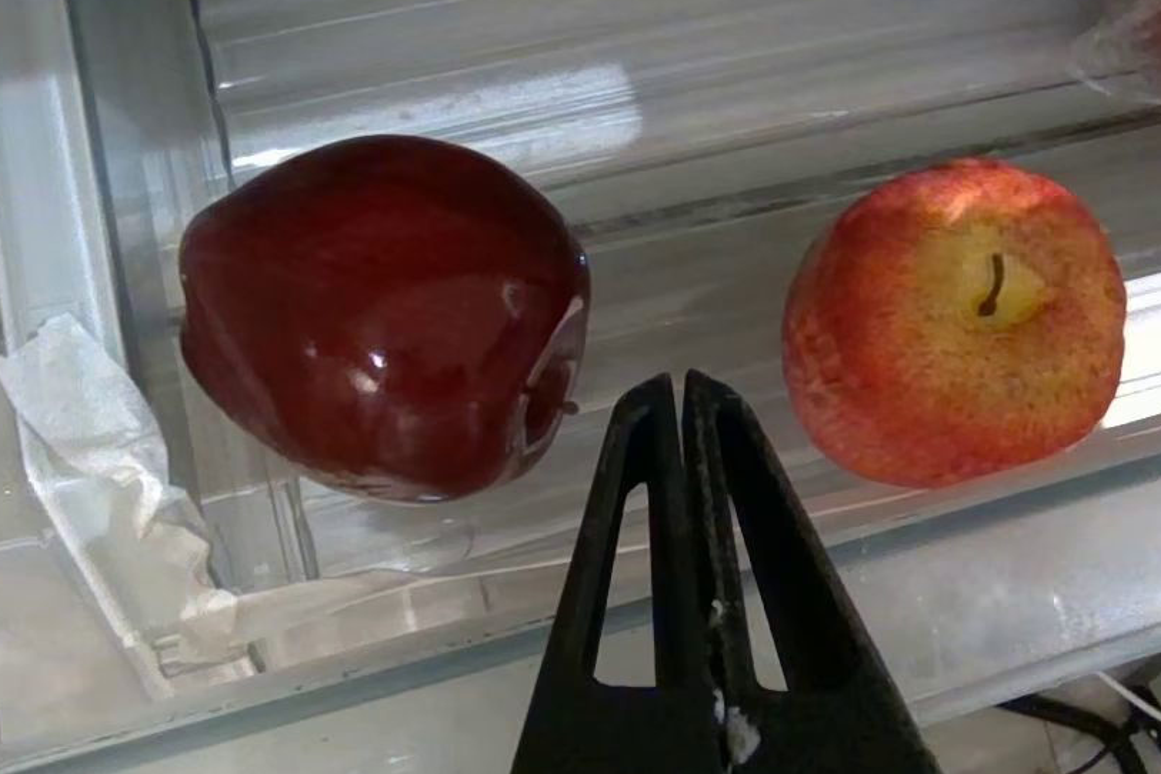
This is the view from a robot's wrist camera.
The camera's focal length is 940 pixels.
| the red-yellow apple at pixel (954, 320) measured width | 0.07 metres |
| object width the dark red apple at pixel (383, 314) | 0.08 metres |
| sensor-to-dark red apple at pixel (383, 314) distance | 0.18 metres |
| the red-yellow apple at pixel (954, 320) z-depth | 0.19 metres |
